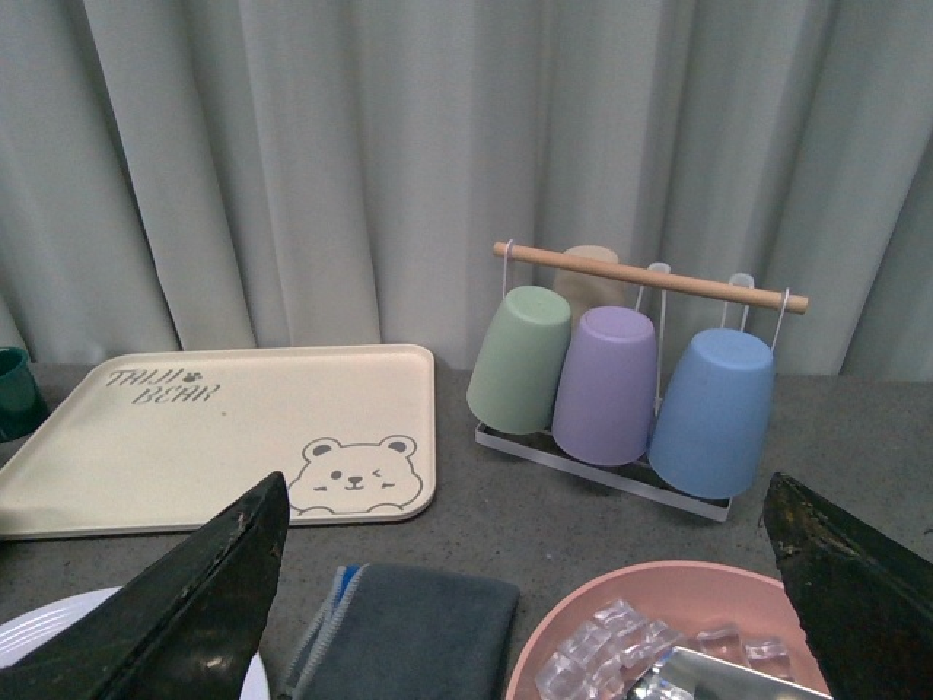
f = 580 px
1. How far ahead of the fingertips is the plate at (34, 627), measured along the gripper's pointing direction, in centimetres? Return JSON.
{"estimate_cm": 15.4}
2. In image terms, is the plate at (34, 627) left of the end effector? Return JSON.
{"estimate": true}
